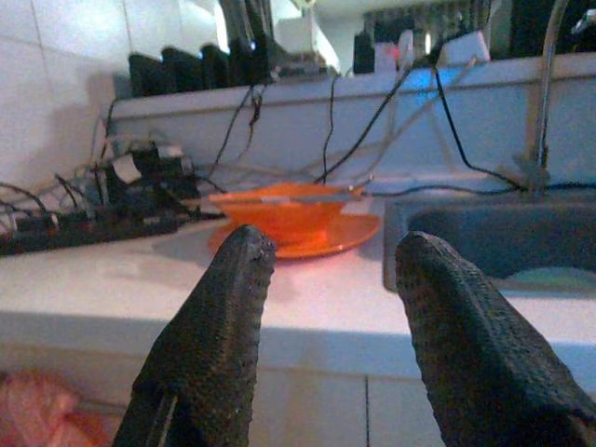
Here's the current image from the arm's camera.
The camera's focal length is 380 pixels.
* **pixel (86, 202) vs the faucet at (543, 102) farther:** pixel (86, 202)
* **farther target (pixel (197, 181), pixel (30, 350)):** pixel (197, 181)
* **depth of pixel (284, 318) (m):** 0.30
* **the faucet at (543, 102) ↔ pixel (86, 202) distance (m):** 0.91
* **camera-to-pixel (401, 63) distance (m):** 0.71
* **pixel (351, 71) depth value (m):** 0.78
